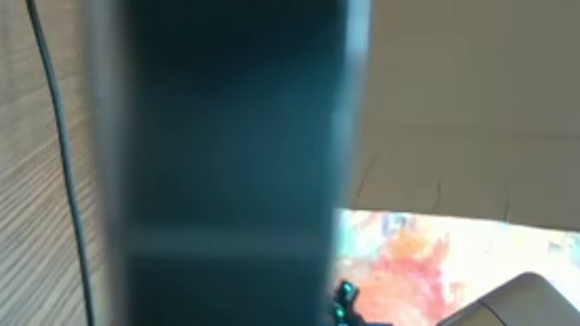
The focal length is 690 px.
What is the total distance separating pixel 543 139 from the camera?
3.153 ft

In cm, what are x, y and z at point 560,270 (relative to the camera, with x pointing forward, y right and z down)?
(249.7, 93.0, 36.4)

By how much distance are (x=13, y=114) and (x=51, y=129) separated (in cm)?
5.4

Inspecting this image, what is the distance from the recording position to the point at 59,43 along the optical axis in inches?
15.42

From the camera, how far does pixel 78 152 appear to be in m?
0.447

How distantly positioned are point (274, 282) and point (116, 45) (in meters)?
0.023

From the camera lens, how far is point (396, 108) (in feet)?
3.109

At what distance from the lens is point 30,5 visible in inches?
13.56

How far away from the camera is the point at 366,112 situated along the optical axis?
0.952 m

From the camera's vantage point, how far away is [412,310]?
8.499 ft

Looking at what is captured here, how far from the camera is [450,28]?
2.964 feet

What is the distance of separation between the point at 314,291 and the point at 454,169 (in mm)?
950

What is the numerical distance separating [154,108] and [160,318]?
0.75 inches

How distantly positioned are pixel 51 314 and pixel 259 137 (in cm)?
43.0

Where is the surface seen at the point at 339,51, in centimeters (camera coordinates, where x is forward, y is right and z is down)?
(4.6, 0.3, -0.8)

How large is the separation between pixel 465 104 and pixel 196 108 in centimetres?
93.1

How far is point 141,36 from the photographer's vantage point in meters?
0.044

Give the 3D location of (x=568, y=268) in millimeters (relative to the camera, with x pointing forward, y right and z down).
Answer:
(2489, 956, 356)
